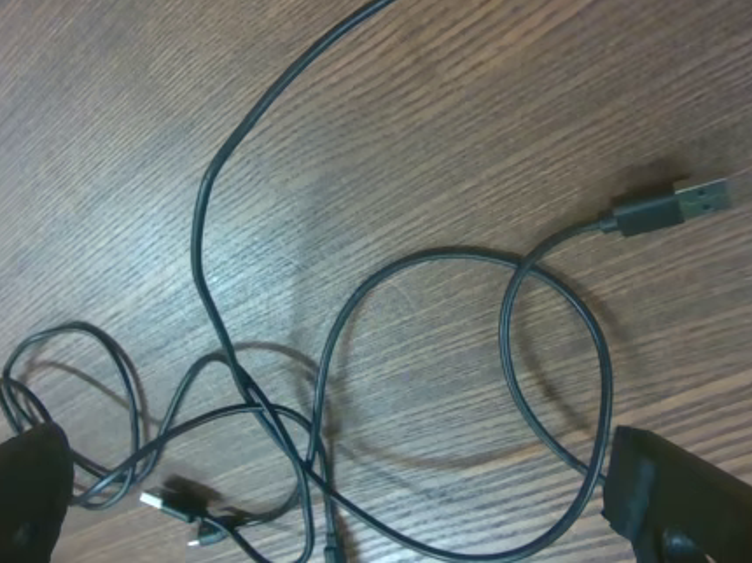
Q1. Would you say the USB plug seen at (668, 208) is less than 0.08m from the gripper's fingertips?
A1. no

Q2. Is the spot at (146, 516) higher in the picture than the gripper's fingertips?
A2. no

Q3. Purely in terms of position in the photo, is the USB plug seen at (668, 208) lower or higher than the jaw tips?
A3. higher

